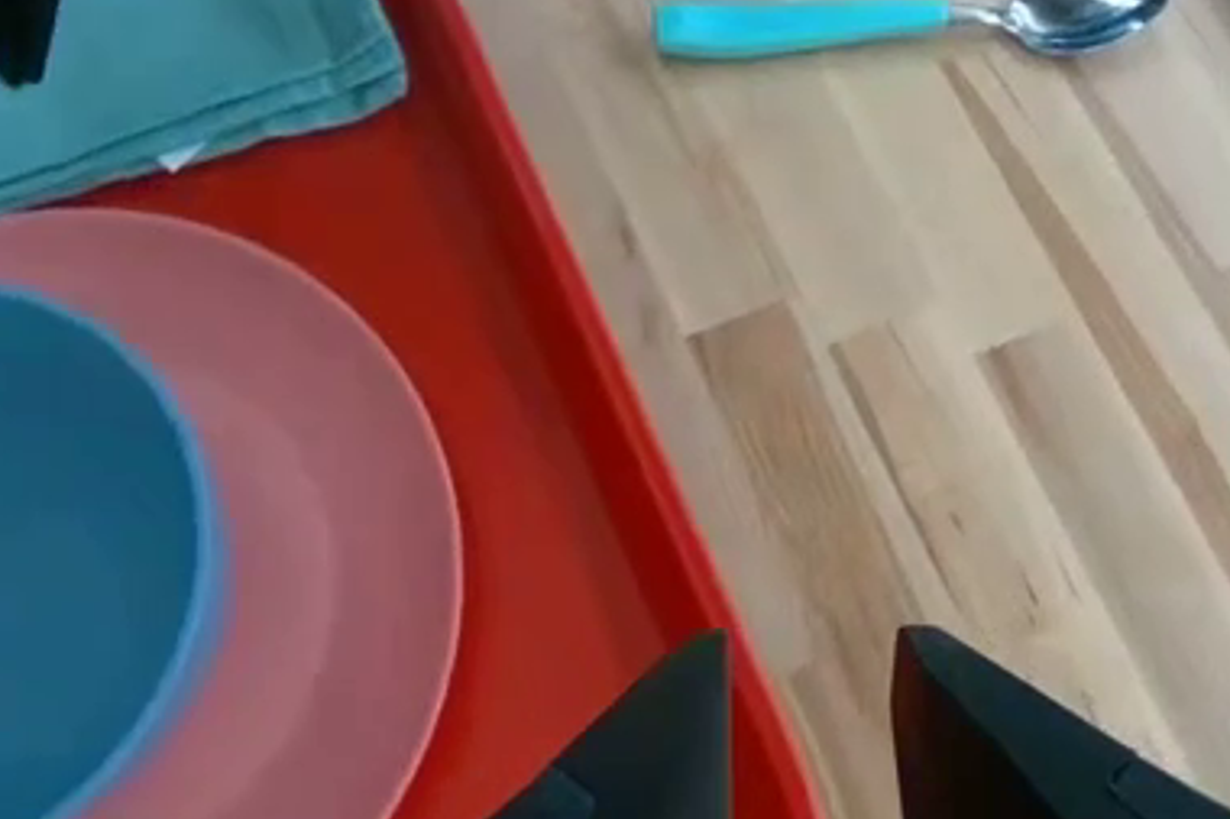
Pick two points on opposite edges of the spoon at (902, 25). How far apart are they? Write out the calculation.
Actual span ≈ 19.2 cm
Opposite edges: (663, 49), (1165, 0)
Span in the image = sqrt((1165 - 663)^2 + (49 - 0)^2) = 504 px
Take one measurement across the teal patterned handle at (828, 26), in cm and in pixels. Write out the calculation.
Actual span ≈ 11.3 cm
Opposite edges: (655, 30), (949, 24)
Span in the image = sqrt((949 - 655)^2 + (30 - 24)^2) = 294 px
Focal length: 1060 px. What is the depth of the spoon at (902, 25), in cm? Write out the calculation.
Distance from the camera = focal length * actual span / span in the image = 1060 * 19.2 / 504 = 40.4 cm
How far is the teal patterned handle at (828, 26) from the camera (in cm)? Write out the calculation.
Distance from the camera = focal length * actual span / span in the image = 1060 * 11.3 / 294 = 40.7 cm
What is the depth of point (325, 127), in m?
0.37
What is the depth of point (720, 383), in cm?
35.8
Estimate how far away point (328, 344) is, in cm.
34.0
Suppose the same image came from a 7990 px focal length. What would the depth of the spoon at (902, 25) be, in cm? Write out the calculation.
Distance from the camera = focal length * actual span / span in the image = 7990 * 19.2 / 504 = 304.4 cm
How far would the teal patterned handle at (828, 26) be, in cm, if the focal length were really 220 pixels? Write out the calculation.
Distance from the camera = focal length * actual span / span in the image = 220 * 11.3 / 294 = 8.5 cm
